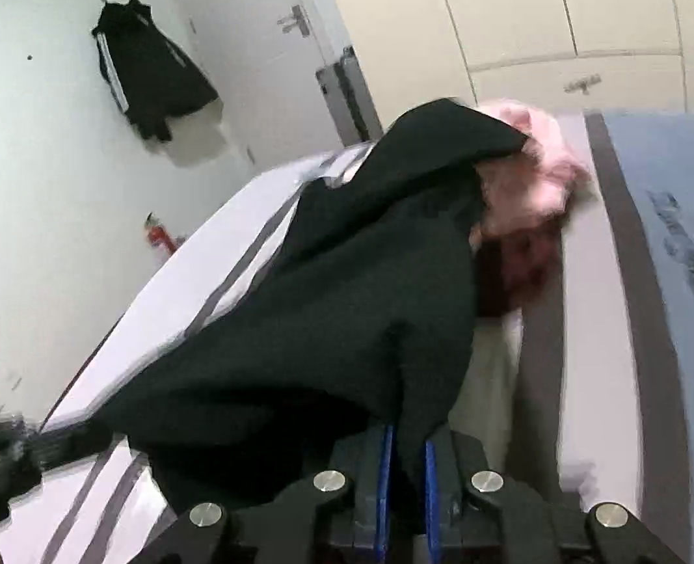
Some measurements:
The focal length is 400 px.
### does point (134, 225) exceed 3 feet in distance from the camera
Yes

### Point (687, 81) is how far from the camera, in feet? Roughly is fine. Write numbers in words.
Three feet

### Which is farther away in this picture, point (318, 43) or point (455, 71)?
Point (318, 43)

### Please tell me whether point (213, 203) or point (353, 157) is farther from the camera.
Point (213, 203)

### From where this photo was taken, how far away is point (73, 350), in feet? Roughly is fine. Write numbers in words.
Five feet

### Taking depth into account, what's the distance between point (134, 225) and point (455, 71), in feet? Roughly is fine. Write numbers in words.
Six feet

